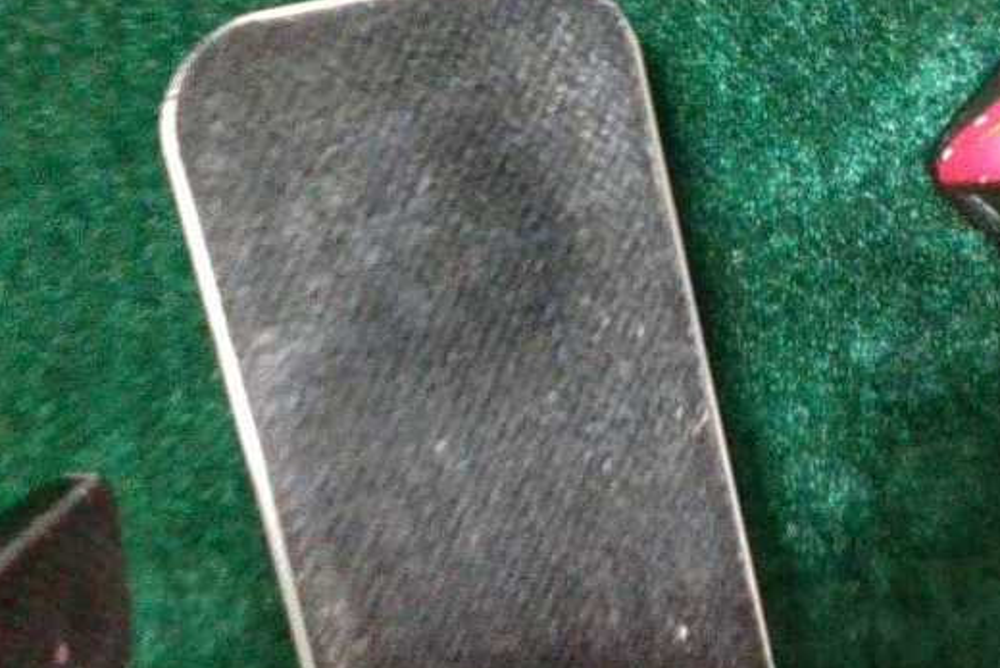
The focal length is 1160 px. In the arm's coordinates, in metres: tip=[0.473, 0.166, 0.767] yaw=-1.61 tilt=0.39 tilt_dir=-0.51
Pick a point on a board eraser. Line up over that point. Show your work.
Board eraser: pixel (418, 168)
Spot straight below the gripper: (571, 518)
Gap right in the picture ≈ -0.017 m
Gap up in the picture ≈ 0.041 m
Picture right, in the arm's axes = (cos(yaw), sin(yaw)) = (cos(-1.61), sin(-1.61)) = (-0.039, -0.999)
Picture up, in the arm's axes = (-sin(yaw), cos(yaw)) = (0.999, -0.039)
Move = gap right × picture right + gap up × picture up = -0.017 × (-0.039, -0.999) + 0.041 × (0.999, -0.039) = (0.042, 0.015) m
New position = tip + move = (0.473, 0.166) + (0.042, 0.015) = (0.515, 0.181) m
Distance to move = √(0.042² + 0.015²) = 0.045 m
Already lined up (within 0.02 m)? 0.045 ≥ 0.02, so no
